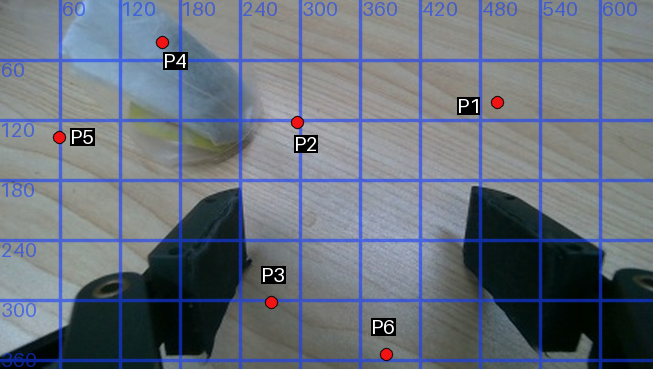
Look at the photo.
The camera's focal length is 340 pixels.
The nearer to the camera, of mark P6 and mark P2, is mark P6.
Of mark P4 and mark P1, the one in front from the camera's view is mark P4.
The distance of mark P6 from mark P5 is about 143mm.
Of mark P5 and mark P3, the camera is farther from mark P5.
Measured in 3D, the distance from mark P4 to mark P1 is 127mm.
